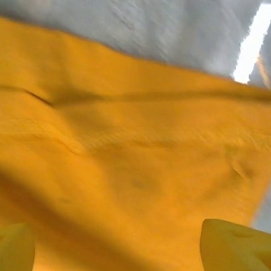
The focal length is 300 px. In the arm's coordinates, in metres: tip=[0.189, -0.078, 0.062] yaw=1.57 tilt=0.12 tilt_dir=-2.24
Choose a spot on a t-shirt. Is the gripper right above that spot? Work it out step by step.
T-shirt: at (98, 153)
Going straight down, the gripper lands at: (126, 158)
Error right in the picture: about -0.013 m
Error up in the picture: about 0.003 m
Picture right, in the arm's axes = (cos(yaw), sin(yaw)) = (cos(1.57), sin(1.57)) = (0.001, 1.000)
Picture up, in the arm's axes = (-sin(yaw), cos(yaw)) = (-1.000, 0.001)
Move = error right * picture right + error up * picture up = -0.013 * (0.001, 1.000) + 0.003 * (-1.000, 0.001) = (-0.003, -0.013) m
Goal = tip + move = (0.189, -0.078) + (-0.003, -0.013) = (0.186, -0.091) m
Distance to move = sqrt((-0.003)^2 + (-0.013)^2) = 0.013 m
Lined up (within 0.02 m)? 0.013 < 0.02, so yes
